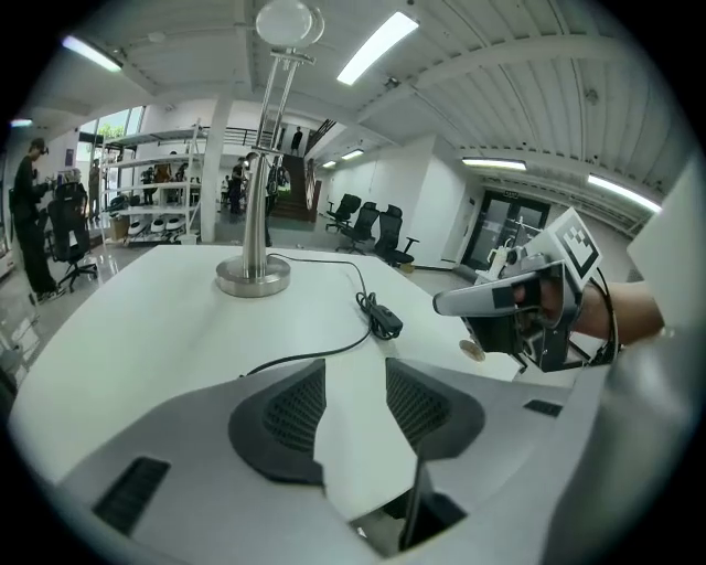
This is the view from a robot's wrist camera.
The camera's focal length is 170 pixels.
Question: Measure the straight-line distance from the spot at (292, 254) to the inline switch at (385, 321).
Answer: My estimate is 38.3 centimeters.

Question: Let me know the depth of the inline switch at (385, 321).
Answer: That's 23.7 centimeters.

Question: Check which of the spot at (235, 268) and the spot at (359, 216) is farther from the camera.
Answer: I'd go with the spot at (359, 216).

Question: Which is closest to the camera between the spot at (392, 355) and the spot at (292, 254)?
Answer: I'd say the spot at (392, 355).

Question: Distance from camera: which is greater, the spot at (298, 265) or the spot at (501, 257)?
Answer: The spot at (501, 257) is further away.

